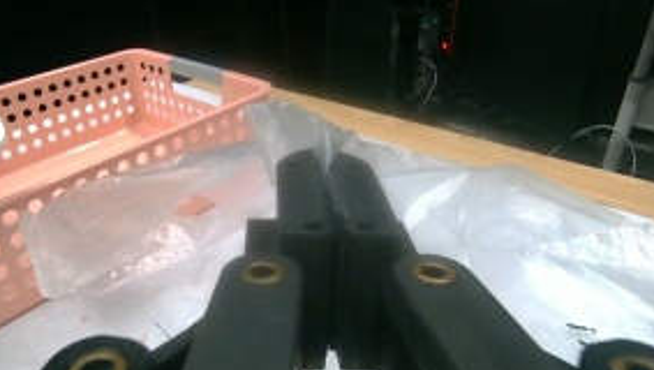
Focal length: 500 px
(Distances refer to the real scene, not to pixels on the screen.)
* **distance from pixel column 340, row 317 to pixel column 440, row 95:** 2.09 m
* **distance from pixel column 292, row 33 to pixel column 456, row 306:** 1.55 m
* **distance from pixel column 31, row 24 to pixel column 458, row 19:** 1.54 m
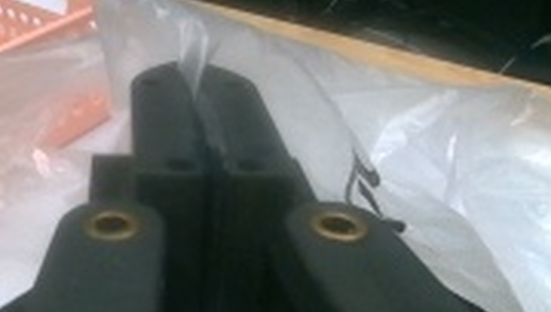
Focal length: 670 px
* **distance from pixel column 399, row 267 to pixel column 29, row 7:** 0.43 m
* **distance from pixel column 374, row 249 to pixel column 212, row 224:** 0.02 m
